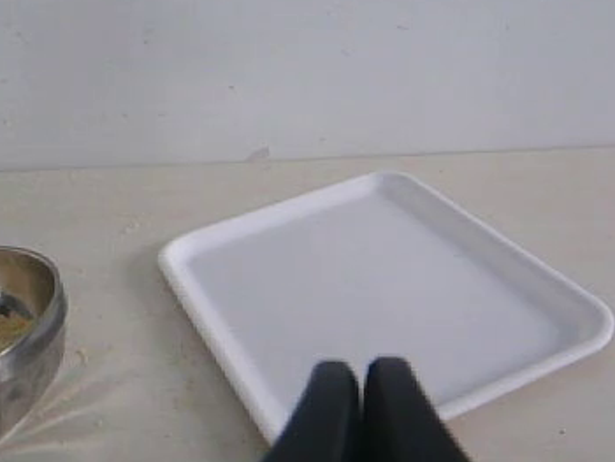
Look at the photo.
Question: Depth reading at the spot at (55, 295)? No need to be exact.
Answer: 18 inches.

Question: Let me know whether the spot at (150, 385) is farther from the camera than 10 inches. Return a boolean.
Answer: True

Question: Estimate the distance between the camera and the spot at (224, 28). No need to be exact.
Answer: 27 inches.

Question: Which one's further back, the spot at (369, 283) or the spot at (318, 86)?
Answer: The spot at (318, 86).

Question: From the viewpoint of this shot, is the spot at (610, 190) under 11 inches away? Return a boolean.
Answer: False

